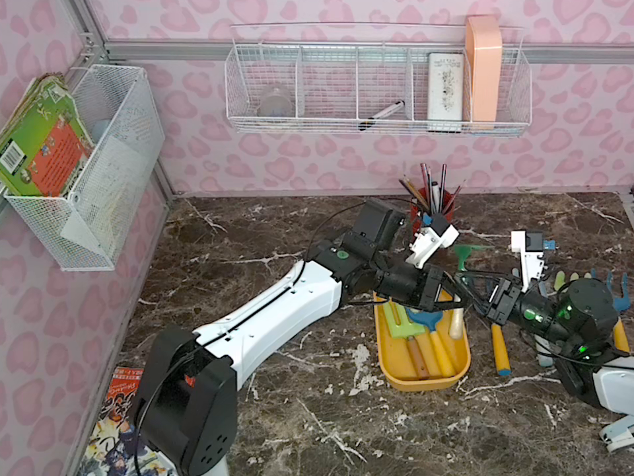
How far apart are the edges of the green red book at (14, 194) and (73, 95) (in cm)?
18.4
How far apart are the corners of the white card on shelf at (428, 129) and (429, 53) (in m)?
0.146
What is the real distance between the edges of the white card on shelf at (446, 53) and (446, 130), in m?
0.151
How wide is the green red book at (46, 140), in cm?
14.5
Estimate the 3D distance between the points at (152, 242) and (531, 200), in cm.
93.4
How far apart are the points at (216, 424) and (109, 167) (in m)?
0.602
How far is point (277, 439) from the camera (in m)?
0.859
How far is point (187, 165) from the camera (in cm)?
121.2
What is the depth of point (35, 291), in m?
0.814
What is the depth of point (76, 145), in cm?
81.5
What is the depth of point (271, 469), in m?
0.826
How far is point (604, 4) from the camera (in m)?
0.927
